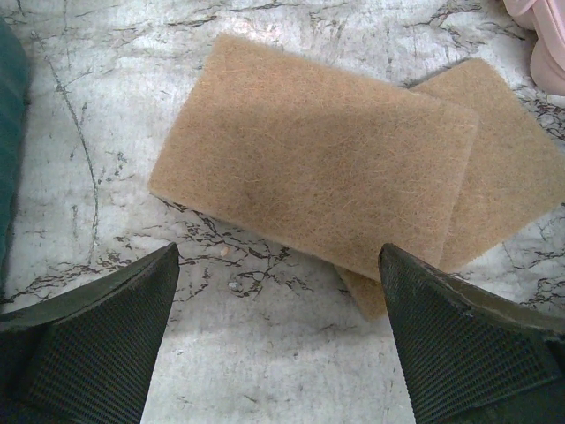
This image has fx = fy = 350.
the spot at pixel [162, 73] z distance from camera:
20.3 cm
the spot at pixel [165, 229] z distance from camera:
18.0 cm
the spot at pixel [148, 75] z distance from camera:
20.2 cm
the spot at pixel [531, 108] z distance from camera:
21.7 cm
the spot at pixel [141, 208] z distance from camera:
18.2 cm
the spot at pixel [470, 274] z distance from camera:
18.6 cm
